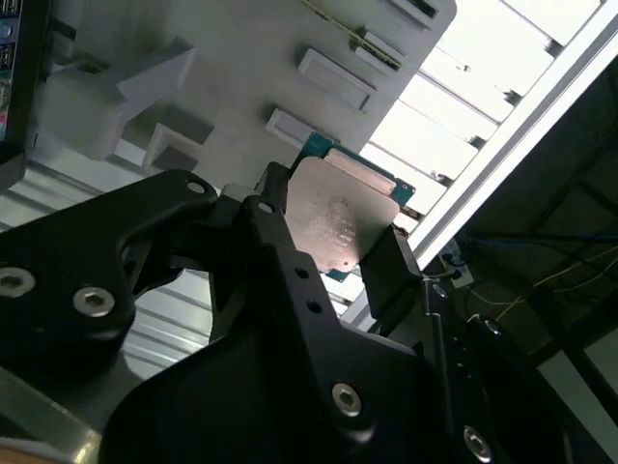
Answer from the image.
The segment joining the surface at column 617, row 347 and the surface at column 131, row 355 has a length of 53.0 inches.
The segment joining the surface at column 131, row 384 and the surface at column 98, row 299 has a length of 0.6 inches.
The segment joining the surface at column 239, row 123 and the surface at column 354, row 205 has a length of 7.2 inches.
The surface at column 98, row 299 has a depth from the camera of 2.4 inches.
